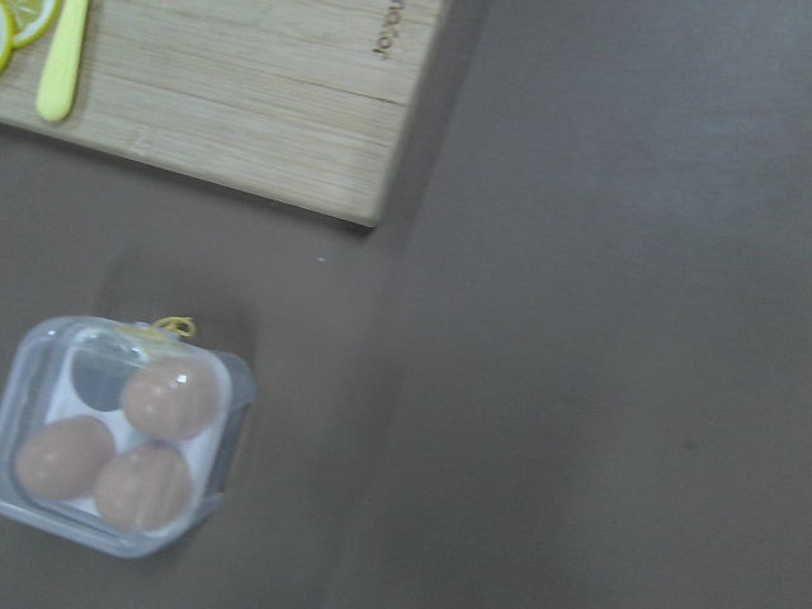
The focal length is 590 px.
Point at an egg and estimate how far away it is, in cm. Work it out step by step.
Location: (57, 463)
Opposite edges: (31, 435), (95, 477)
Apparent span = √((95 − 31)² + (477 − 435)²) = 77 px
Real span ≈ 3.8 cm
Depth = focal length × real span / apparent span = 590 × 3.8 / 77 = 29.1 cm
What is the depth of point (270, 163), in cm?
32.0
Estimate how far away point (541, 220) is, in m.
0.308
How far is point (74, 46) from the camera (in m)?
0.341
